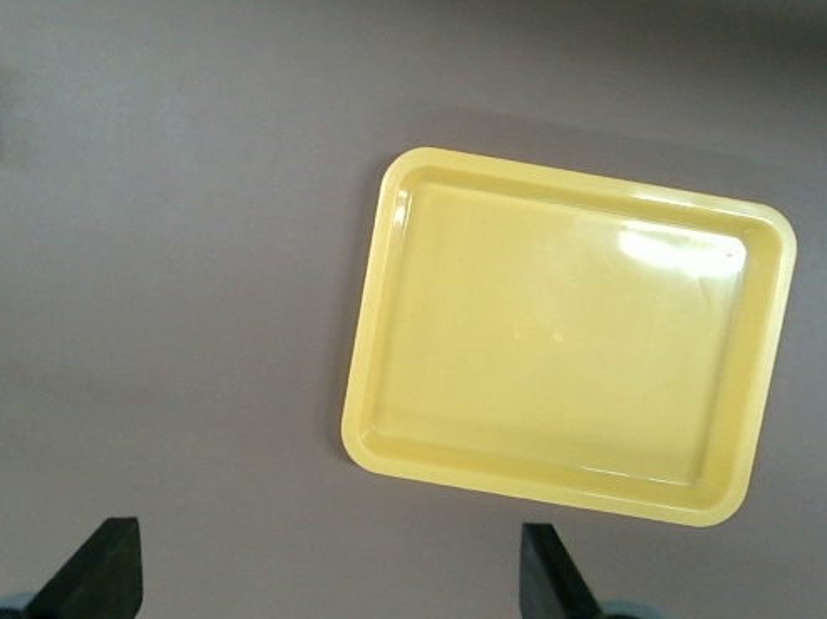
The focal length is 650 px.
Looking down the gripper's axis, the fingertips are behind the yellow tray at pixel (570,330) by 37.7 cm.
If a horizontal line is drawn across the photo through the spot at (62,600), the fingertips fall above it.
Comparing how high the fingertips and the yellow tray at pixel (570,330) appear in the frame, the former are lower.
